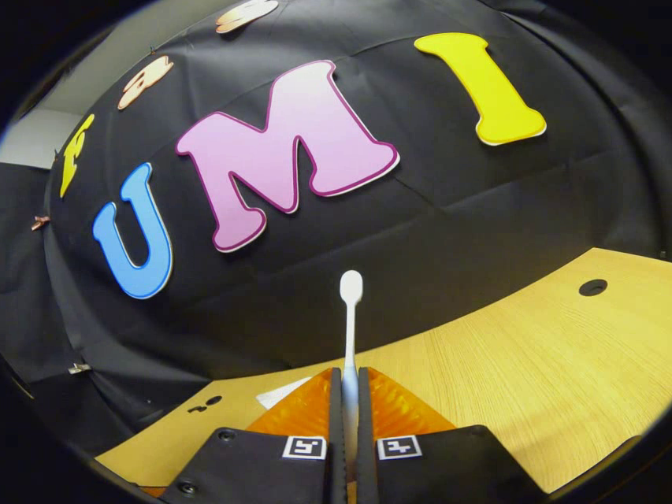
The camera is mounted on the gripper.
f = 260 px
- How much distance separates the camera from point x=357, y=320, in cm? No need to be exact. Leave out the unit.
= 46
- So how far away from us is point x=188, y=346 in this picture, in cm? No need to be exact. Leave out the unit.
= 56
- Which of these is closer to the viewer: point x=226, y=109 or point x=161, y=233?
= point x=226, y=109
